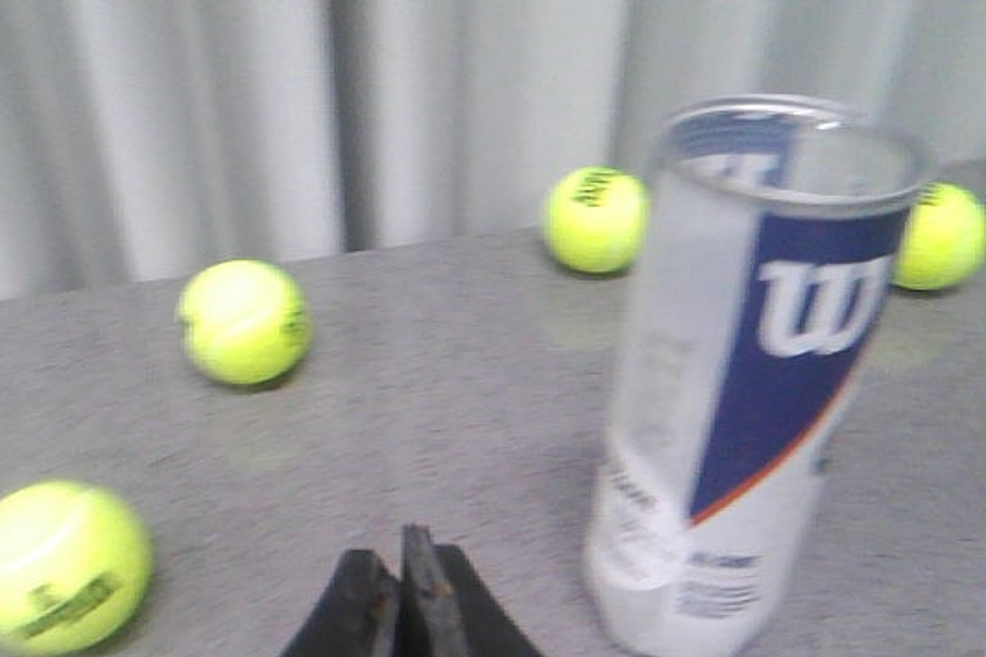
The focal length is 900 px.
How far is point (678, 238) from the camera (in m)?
0.252
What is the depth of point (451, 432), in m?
0.475
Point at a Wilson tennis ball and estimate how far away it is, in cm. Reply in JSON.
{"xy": [593, 213], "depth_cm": 56.0}
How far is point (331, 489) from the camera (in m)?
0.441
